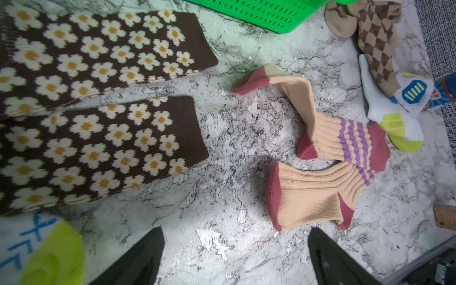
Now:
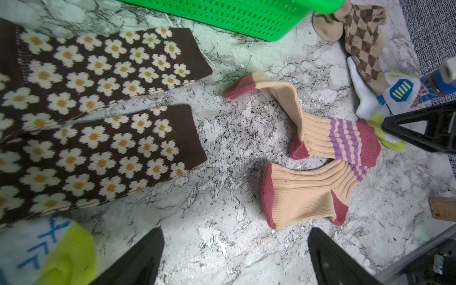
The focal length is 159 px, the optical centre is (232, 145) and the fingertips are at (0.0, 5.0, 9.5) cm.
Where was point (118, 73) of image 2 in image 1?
[116, 58]
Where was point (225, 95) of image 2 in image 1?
[235, 89]
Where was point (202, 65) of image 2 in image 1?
[208, 55]
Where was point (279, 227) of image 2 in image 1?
[284, 229]
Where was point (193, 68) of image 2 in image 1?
[198, 58]
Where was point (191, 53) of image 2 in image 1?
[196, 41]
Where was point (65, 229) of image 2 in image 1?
[51, 227]
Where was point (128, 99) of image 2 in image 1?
[125, 86]
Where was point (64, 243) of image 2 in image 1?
[50, 242]
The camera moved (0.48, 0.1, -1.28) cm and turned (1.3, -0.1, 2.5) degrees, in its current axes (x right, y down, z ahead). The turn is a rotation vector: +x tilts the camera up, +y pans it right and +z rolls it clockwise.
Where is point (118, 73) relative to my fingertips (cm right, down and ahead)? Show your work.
Same point in image 1: (116, 58)
Lens distortion: small
Without the rotation = (116, 58) rotated by (-1.3, 0.1, -2.5) degrees = (114, 68)
Parallax in y = 68 - 73 = -5 px, too small to triangulate
Depth ≈ 16.6 cm
Right of the camera ≈ -11.9 cm
Down from the camera ≈ -7.0 cm
Offset = (right, down, depth) - fingertips = (-11.9, -7.0, 16.6) - (0.0, 5.0, 9.5) = (-11.9, -12.0, 7.1) cm
Between the fingers? no
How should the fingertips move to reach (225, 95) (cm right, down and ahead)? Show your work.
Same point in image 1: (235, 89)
Lens distortion: small
Without the rotation = (235, 89) rotated by (-1.3, 0.1, -2.5) degrees = (233, 93)
Parallax in x = 233 - 225 = 8 px, too small to triangulate
Depth ≈ 21.0 cm
Right of the camera ≈ -0.9 cm
Down from the camera ≈ -6.1 cm
Offset = (right, down, depth) - fingertips = (-0.9, -6.1, 21.0) - (0.0, 5.0, 9.5) = (-0.9, -11.1, 11.5) cm
Between the fingers? no
